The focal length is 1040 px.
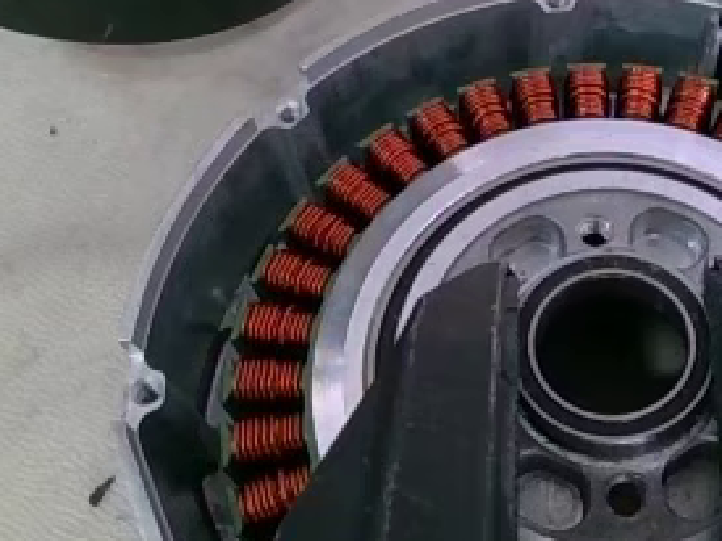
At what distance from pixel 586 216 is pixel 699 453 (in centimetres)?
2.8

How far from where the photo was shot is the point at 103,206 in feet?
0.48

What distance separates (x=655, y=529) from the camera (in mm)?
94

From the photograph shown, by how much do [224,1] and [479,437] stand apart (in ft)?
0.33

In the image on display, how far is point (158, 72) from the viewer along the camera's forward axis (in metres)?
0.16

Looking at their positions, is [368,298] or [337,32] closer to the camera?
[368,298]

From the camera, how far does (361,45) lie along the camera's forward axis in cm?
12.2

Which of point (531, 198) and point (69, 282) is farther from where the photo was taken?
point (69, 282)

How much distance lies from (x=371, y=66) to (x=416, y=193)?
1.8 cm

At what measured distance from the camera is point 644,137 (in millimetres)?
114

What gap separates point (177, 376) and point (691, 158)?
0.06 m

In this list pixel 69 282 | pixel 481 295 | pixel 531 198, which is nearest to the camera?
pixel 481 295

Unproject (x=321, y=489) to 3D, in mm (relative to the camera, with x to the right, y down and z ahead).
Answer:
(-2, 14, 69)

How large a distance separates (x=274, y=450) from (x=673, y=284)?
0.04m

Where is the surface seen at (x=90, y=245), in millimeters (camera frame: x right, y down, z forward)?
(-36, -4, 145)

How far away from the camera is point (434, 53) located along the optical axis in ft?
0.41

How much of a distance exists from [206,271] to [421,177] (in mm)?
26

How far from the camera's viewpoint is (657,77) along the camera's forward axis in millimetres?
120

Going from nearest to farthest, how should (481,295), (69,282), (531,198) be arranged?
(481,295) → (531,198) → (69,282)

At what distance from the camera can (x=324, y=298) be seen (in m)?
0.11

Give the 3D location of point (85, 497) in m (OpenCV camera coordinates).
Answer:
(-0.032, 0.027, 0.129)

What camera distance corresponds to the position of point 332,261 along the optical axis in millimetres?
115
